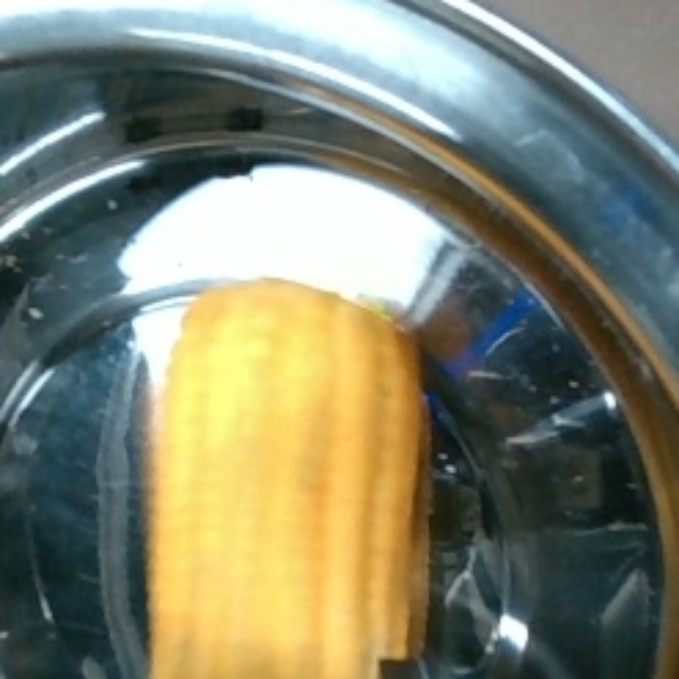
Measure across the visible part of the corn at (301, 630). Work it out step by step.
Actual size ≈ 5.1 cm
Edge pixels: (152, 630), (421, 630)
Size in pixels = 421 − 152 = 269 px
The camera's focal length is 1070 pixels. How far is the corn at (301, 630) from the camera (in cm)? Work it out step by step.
Depth = focal length × actual size ÷ size in pixels = 1070 × 5.1 ÷ 269 = 20.3 cm
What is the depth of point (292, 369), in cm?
19.5
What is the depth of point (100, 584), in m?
0.254
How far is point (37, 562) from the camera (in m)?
0.257
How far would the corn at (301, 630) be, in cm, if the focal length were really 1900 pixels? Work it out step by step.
Depth = focal length × actual size ÷ size in pixels = 1900 × 5.1 ÷ 269 = 36.0 cm
